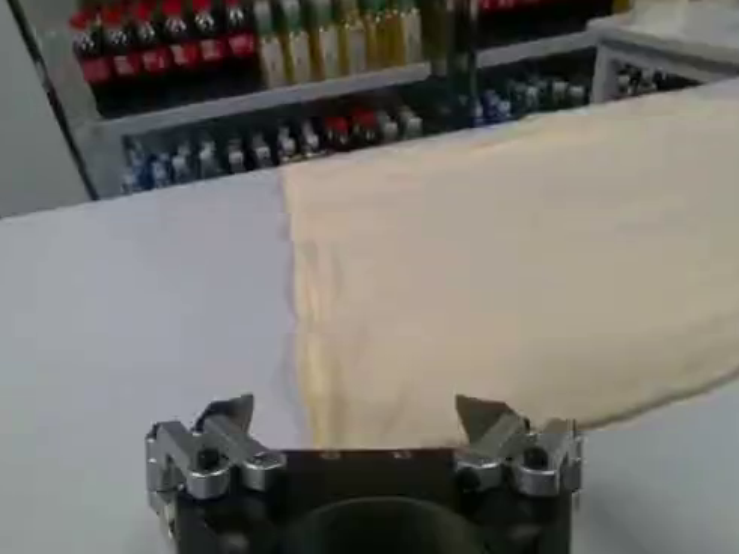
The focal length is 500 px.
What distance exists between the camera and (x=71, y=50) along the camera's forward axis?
3.779 ft

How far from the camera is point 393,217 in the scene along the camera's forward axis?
18.29 inches

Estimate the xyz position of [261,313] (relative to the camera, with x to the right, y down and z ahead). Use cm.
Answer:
(-8.0, 2.7, 35.7)

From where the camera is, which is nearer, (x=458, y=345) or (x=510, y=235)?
(x=458, y=345)

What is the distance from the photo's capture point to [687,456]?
240 mm

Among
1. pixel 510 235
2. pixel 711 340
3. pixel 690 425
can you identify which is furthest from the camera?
pixel 510 235

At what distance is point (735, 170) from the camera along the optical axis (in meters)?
0.477

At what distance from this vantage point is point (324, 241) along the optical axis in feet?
1.439

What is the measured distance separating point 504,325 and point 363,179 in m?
0.272

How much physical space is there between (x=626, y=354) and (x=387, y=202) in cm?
26.2

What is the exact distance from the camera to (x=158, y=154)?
1.403 metres

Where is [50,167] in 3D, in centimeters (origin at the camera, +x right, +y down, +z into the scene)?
(-121.3, -41.6, 178.4)

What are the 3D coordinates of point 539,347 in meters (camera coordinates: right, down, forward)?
(0.101, 0.042, 0.306)

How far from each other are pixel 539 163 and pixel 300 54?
913mm

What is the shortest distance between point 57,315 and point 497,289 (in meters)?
0.339

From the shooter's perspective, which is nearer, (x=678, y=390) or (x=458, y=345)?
(x=678, y=390)

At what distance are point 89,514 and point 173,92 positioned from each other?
1218 millimetres

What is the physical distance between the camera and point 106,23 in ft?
3.727

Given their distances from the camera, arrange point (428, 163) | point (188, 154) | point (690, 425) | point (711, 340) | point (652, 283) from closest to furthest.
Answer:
1. point (690, 425)
2. point (711, 340)
3. point (652, 283)
4. point (428, 163)
5. point (188, 154)

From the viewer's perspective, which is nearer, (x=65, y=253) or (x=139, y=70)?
(x=65, y=253)

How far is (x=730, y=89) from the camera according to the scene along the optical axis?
662mm

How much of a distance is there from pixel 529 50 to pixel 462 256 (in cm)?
115.5

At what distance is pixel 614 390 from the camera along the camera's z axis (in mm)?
273
